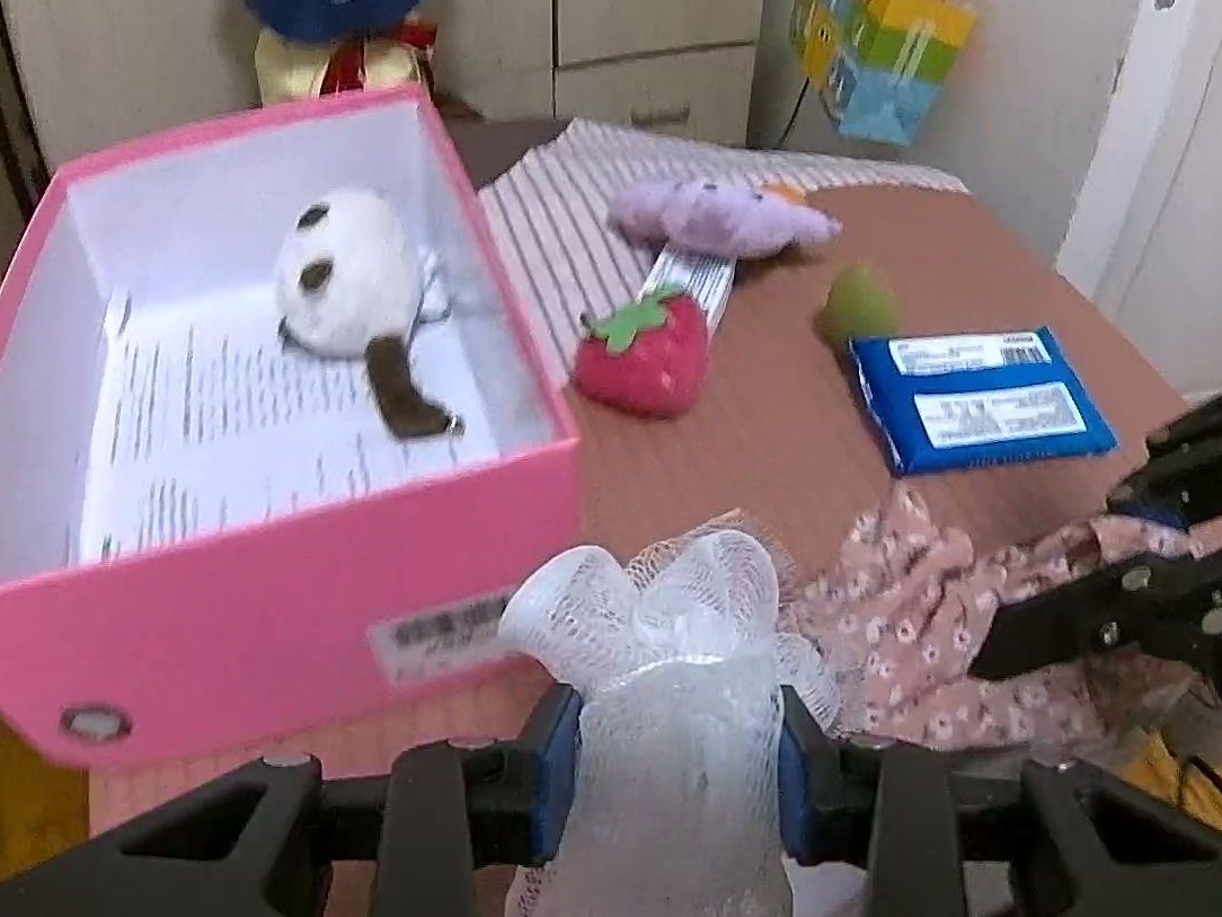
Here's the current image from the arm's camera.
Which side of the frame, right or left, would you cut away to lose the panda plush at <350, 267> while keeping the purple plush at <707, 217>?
left
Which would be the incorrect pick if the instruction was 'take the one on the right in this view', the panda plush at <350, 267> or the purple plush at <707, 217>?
the panda plush
